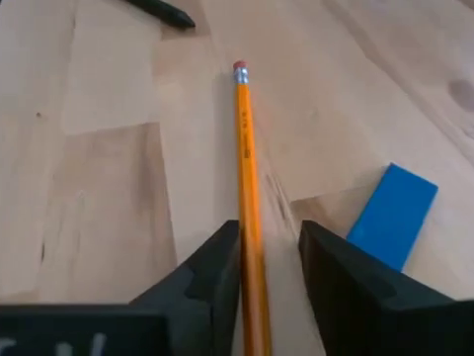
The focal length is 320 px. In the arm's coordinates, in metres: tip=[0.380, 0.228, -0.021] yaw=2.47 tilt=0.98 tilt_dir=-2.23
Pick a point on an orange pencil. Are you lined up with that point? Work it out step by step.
Orange pencil: pixel (247, 188)
Where the gripper would land if lowered straight down: (275, 232)
Gap right in the image ≈ -0.010 m
Gap up in the image ≈ 0.009 m
Image right, in the arm's axes = (cos(yaw), sin(yaw)) = (cos(2.47), sin(2.47)) = (-0.783, 0.622)
Image up, in the arm's axes = (-sin(yaw), cos(yaw)) = (-0.622, -0.783)
Move = gap right × image right + gap up × image up = -0.010 × (-0.783, 0.622) + 0.009 × (-0.622, -0.783) = (0.002, -0.013) m
Goal = tip + move = (0.380, 0.228) + (0.002, -0.013) = (0.382, 0.215) m
Distance to move = √(0.002² + (-0.013)²) = 0.013 m
Lined up (within 0.02 m)? 0.013 < 0.02, so yes
